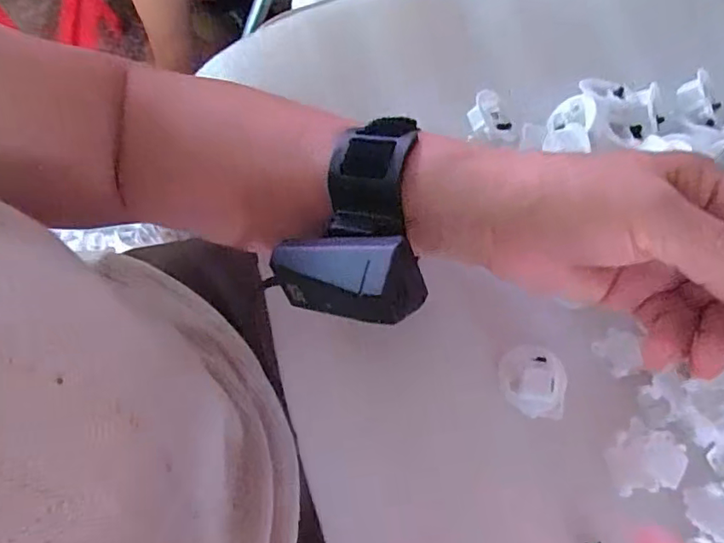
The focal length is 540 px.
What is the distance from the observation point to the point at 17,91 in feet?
0.79

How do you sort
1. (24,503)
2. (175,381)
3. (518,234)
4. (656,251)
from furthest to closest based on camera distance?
(175,381), (518,234), (656,251), (24,503)

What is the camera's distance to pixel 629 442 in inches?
10.34

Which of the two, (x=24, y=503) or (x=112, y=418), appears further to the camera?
(x=112, y=418)

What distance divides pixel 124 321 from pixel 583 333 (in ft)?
0.73

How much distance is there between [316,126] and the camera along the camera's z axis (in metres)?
0.26

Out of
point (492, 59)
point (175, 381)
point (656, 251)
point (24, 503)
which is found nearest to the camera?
point (24, 503)

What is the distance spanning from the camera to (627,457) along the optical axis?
10.28 inches

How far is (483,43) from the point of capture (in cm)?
38.3

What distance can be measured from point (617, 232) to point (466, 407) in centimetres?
15.4

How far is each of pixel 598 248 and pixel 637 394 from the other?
0.11 m

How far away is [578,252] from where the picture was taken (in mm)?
211

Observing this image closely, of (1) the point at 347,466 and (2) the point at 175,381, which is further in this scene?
(1) the point at 347,466

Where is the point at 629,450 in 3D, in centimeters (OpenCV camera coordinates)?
(12.8, 8.6, 26.2)

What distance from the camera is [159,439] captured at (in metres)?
0.22

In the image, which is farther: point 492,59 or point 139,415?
point 492,59

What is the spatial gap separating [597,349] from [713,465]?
0.240 ft

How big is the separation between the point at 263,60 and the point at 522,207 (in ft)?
0.72

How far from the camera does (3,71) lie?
238 mm

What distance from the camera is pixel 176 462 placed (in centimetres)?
23.7

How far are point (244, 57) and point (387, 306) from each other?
0.687 ft

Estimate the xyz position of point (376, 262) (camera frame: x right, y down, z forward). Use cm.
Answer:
(0.6, -0.4, 22.3)

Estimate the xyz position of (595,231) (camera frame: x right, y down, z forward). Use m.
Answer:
(0.087, -0.015, 0.202)
